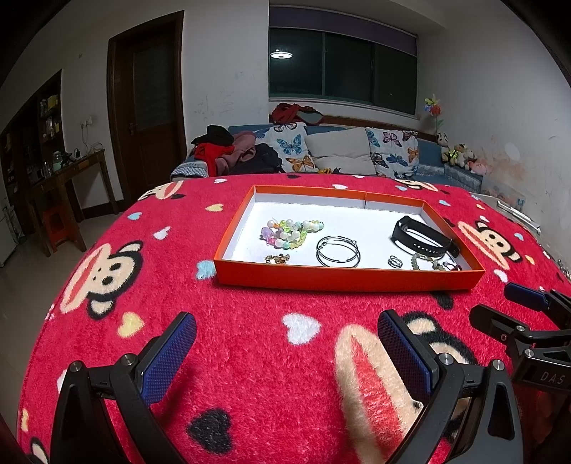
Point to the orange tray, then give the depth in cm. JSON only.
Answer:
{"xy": [343, 279], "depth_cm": 18.9}

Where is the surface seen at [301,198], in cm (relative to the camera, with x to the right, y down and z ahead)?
(2.5, -8.0, 34.5)

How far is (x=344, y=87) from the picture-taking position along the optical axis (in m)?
2.120

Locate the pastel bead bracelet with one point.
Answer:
(291, 230)

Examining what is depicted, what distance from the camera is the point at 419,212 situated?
0.337 metres

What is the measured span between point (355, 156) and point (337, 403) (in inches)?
74.88

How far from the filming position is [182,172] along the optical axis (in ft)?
3.681

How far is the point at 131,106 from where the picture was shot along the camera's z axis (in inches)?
59.79

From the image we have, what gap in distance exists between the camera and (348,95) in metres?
2.178

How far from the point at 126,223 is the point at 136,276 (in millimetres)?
169

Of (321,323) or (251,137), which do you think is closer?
(321,323)

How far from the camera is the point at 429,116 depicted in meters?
1.991

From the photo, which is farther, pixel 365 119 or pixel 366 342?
pixel 365 119

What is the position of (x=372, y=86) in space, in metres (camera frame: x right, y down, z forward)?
(1.112, -2.086, 2.097)

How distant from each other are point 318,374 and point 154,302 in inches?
6.45

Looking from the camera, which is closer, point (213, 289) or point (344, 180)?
point (213, 289)

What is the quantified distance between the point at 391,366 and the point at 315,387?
0.061m

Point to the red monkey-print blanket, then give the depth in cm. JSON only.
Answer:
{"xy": [250, 321], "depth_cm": 17.4}

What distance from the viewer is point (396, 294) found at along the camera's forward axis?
19.6 cm

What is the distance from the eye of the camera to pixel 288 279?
0.635 feet
